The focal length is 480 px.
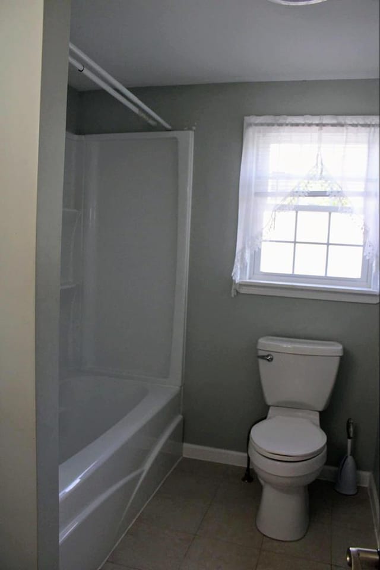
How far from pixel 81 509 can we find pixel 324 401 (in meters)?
1.41

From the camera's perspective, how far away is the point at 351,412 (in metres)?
2.78

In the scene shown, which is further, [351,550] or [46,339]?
[46,339]

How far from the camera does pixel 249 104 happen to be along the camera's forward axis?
2799 millimetres

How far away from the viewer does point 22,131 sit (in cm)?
128

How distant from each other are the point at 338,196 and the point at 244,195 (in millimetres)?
527

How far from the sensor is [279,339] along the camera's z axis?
2.75 m

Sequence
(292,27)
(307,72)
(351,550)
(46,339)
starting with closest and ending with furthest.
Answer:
(351,550) → (46,339) → (292,27) → (307,72)

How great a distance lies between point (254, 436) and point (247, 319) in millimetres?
770

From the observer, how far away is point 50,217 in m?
1.33

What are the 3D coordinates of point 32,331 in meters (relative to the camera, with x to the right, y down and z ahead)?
(-0.44, 0.13, 1.32)

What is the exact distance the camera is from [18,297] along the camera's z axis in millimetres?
1321

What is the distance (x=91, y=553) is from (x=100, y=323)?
1.50m

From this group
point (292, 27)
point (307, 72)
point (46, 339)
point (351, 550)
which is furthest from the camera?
point (307, 72)

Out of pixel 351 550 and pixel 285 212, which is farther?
pixel 285 212

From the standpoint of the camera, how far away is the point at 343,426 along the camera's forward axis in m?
2.80

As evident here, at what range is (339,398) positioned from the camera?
2785 millimetres

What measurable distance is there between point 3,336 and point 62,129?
2.01 ft

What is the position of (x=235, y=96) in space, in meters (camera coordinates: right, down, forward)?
(0.27, -1.11, 2.82)

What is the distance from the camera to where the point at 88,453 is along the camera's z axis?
2049 millimetres

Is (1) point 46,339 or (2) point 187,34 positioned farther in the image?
(2) point 187,34

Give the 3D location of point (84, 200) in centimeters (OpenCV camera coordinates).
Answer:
(-69, -55, 312)

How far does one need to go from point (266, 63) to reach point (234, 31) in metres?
0.44
